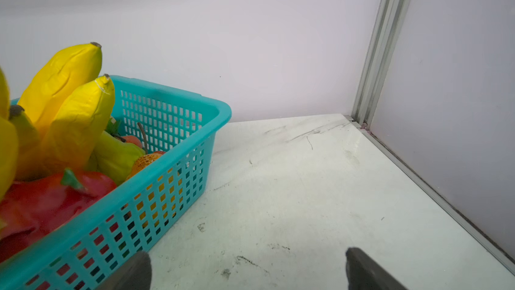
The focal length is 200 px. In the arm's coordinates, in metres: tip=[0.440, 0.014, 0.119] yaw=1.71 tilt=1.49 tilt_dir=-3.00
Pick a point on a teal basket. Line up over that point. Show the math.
Teal basket: pixel (61, 267)
Spot straight below the gripper: below the image
Gap right in the image ≈ -0.113 m
Gap up in the image ≈ 0.016 m
Image right, in the arm's axes = (cos(yaw), sin(yaw)) = (cos(1.71), sin(1.71)) = (-0.139, 0.990)
Image up, in the arm's axes = (-sin(yaw), cos(yaw)) = (-0.990, -0.139)
Move = gap right × image right + gap up × image up = -0.113 × (-0.139, 0.990) + 0.016 × (-0.990, -0.139) = (0.000, -0.114) m
Goal = tip + move = (0.440, 0.014) + (0.000, -0.114) = (0.440, -0.100) m
Length of the move = √(0.000² + (-0.114)²) = 0.114 m
Already lined up (within 0.02 m)? 0.114 ≥ 0.02, so no
